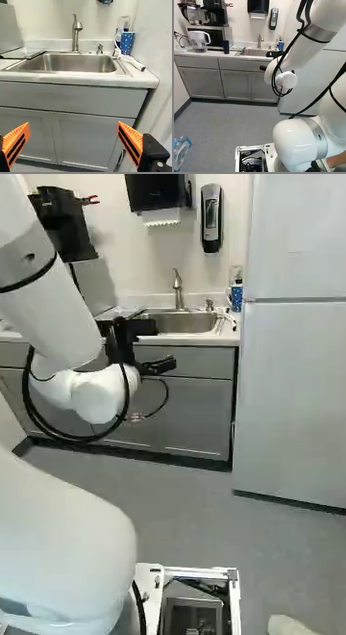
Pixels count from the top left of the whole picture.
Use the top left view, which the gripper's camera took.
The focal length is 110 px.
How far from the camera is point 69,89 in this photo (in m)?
0.511

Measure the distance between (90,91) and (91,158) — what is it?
1.817 ft

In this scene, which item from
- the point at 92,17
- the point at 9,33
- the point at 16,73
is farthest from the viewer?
the point at 92,17

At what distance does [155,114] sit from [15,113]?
27.71 inches

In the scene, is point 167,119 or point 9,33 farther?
point 9,33

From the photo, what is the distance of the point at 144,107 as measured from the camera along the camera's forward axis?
57.0cm

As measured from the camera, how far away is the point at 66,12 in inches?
36.83

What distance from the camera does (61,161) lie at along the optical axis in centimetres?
79.9

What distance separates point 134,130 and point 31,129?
681mm

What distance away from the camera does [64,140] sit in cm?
67.6

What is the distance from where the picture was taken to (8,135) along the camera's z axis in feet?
0.409

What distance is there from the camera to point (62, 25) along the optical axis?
0.973m

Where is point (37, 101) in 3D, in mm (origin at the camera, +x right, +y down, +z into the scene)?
(-250, 78, 547)

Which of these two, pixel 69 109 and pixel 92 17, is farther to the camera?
pixel 92 17

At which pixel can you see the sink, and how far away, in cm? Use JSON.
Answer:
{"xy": [64, 64], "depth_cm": 93.8}

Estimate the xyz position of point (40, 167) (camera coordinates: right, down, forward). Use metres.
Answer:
(-0.387, 0.703, 0.843)

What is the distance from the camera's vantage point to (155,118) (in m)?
0.469

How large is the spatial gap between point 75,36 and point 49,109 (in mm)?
586
